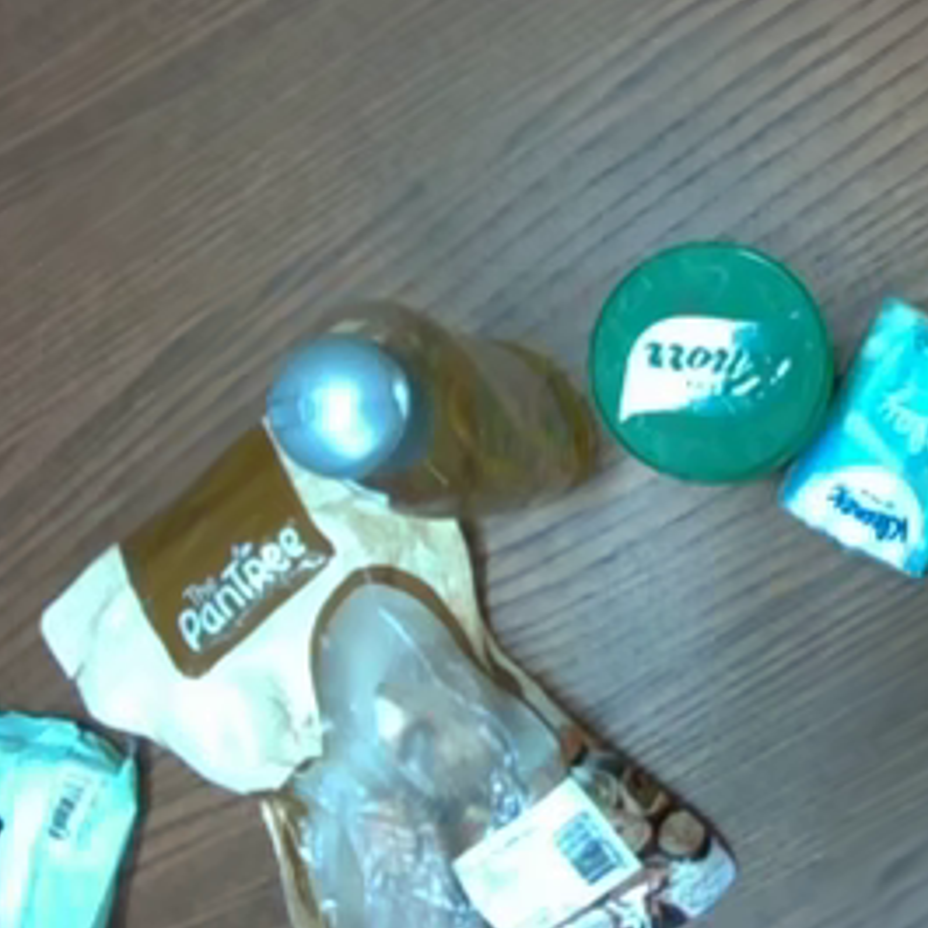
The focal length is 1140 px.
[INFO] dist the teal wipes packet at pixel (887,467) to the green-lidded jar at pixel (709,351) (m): 0.086
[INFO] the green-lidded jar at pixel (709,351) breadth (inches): 2.5
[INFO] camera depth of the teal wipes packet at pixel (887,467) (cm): 35.1
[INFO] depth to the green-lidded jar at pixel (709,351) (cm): 29.9
